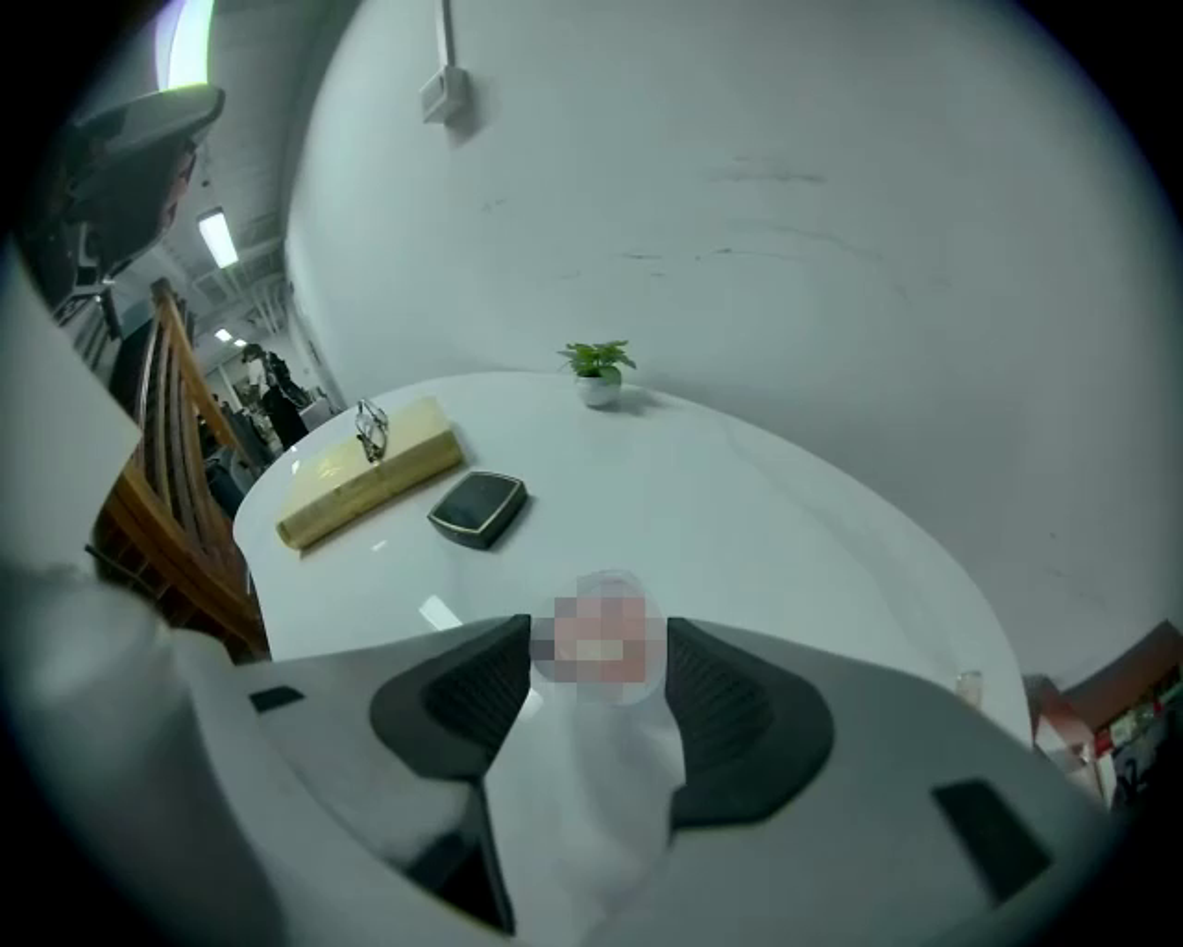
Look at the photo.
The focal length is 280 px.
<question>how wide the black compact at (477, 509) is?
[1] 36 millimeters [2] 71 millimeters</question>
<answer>2</answer>
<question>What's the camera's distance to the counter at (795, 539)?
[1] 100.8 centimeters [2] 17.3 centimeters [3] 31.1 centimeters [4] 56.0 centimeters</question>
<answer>2</answer>
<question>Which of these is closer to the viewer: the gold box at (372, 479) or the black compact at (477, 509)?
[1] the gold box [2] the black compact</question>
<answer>2</answer>
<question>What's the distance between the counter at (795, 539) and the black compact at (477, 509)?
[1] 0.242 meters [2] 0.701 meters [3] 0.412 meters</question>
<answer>1</answer>
